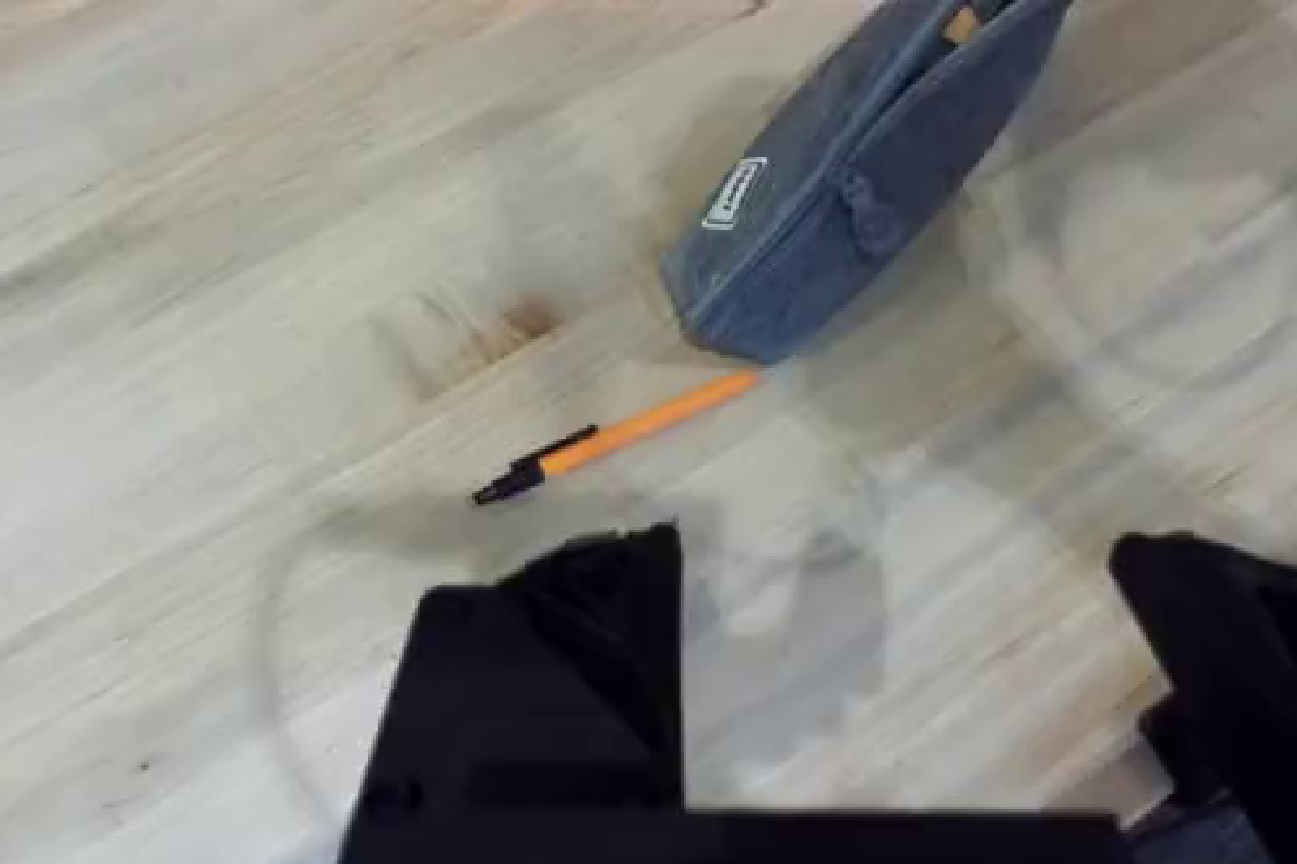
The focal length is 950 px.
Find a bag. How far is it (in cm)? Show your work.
Location: (862, 168)
Edge pixels: (795, 92), (930, 216)
Size in pixels = √((930 - 795)² + (216 - 92)²) = 183 px
Physical size ≈ 8.0 cm
Distance = focal length · physical size / size in pixels = 950 · 8.0 / 183 = 41.5 cm
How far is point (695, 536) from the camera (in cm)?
45.1
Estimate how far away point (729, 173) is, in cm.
43.5
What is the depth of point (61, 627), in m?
0.399
